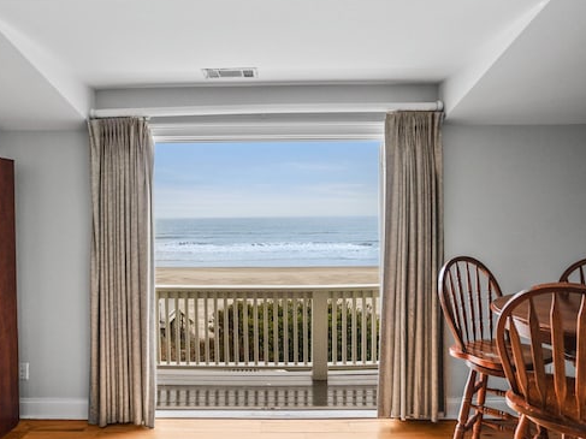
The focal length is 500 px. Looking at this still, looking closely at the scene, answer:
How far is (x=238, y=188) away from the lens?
8.46 meters

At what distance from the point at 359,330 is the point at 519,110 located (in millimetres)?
2635

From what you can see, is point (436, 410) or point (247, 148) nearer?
point (436, 410)

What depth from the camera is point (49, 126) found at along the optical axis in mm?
3233

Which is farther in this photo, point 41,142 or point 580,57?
point 41,142

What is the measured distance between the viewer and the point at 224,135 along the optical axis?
134 inches

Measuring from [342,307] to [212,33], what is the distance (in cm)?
257

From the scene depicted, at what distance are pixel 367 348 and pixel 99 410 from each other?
240 centimetres

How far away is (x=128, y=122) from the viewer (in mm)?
3208

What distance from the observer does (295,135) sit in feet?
11.2

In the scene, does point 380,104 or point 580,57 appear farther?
point 380,104

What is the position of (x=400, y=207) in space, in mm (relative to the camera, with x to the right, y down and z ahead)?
(688, -78, 3278)

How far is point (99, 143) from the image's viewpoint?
321 centimetres

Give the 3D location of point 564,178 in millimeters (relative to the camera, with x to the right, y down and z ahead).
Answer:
(1793, -270, 3412)

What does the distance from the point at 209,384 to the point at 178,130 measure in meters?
2.23

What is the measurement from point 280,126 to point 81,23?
1428 millimetres

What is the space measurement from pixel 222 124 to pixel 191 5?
123 cm

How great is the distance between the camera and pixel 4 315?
3.06 m

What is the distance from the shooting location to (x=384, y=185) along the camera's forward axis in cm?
335

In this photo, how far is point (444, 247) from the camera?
11.1 ft

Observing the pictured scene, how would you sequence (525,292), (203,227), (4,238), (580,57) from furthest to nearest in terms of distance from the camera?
(203,227), (4,238), (580,57), (525,292)

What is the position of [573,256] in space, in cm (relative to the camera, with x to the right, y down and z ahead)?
(185, 25, 342)

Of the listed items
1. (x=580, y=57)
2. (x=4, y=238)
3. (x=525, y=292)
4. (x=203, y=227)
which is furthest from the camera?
(x=203, y=227)
